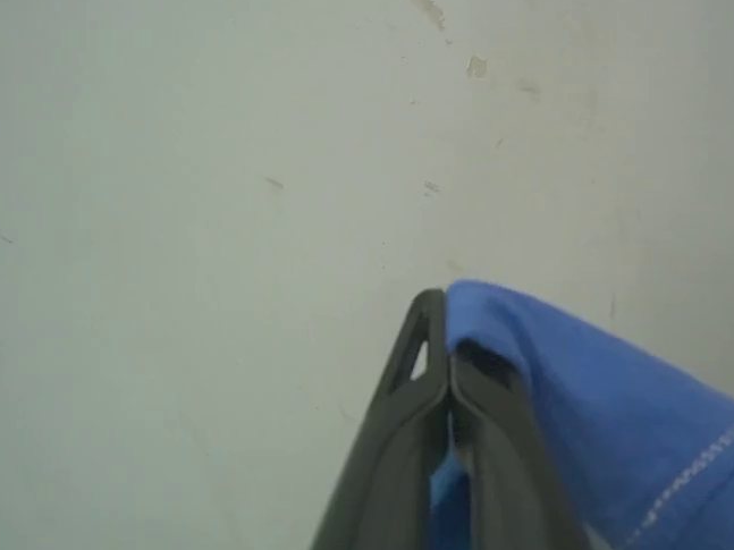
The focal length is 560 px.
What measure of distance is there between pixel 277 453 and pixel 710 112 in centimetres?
46.8

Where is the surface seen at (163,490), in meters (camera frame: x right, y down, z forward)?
(-0.169, 0.182, 0.522)

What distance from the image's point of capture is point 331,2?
1.270 feet

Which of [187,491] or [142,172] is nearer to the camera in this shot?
[142,172]

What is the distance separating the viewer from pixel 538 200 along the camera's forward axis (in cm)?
43.7

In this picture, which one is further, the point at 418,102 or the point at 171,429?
the point at 171,429

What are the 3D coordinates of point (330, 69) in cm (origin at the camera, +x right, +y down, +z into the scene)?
(-2.7, -14.7, 40.2)

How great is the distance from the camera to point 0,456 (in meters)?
0.50

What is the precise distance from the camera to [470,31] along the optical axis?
1.289 feet

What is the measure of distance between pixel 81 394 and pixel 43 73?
0.24m

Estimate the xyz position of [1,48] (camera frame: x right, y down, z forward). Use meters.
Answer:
(-0.241, -0.151, 0.395)

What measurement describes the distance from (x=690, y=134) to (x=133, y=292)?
1.505 ft

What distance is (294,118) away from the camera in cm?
41.2

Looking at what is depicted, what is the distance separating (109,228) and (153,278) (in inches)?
1.87

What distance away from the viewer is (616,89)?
1.330 ft

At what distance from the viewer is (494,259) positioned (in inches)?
17.88

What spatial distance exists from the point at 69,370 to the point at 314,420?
192mm

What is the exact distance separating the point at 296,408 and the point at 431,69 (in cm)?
29.9

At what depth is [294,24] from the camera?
0.39 metres

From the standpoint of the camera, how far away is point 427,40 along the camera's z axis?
39.5 centimetres

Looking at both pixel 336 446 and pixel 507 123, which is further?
pixel 336 446
